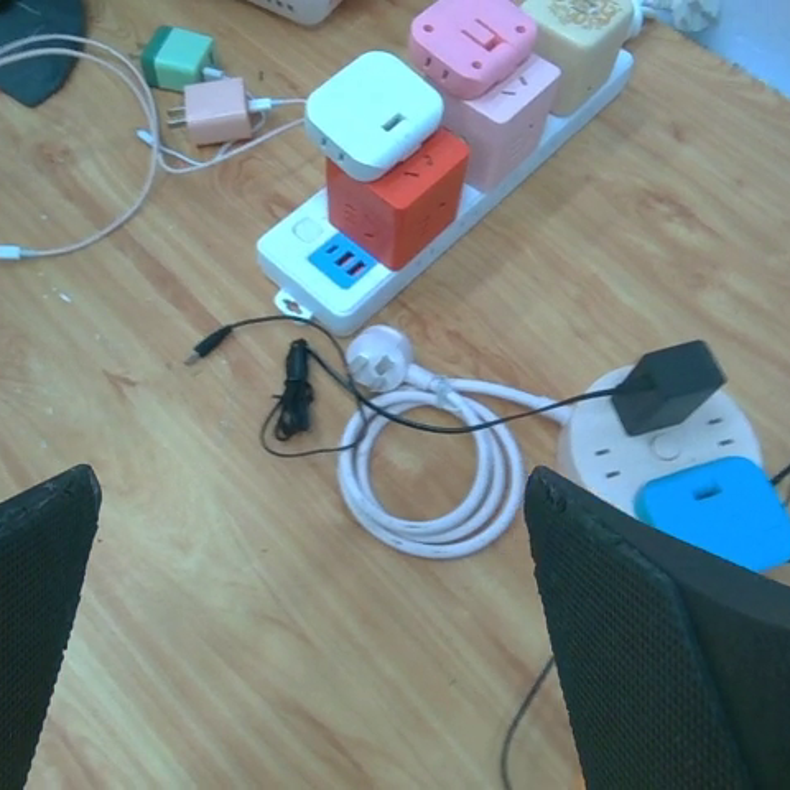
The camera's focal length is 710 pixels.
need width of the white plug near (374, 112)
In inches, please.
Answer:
2.7 in
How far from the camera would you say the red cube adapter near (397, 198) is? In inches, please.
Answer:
14.7 in
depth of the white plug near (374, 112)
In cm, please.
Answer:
37.2 cm
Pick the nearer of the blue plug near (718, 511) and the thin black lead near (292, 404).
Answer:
The blue plug
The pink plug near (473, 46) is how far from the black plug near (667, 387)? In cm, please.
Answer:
21.6 cm
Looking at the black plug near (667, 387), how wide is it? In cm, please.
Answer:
5.5 cm
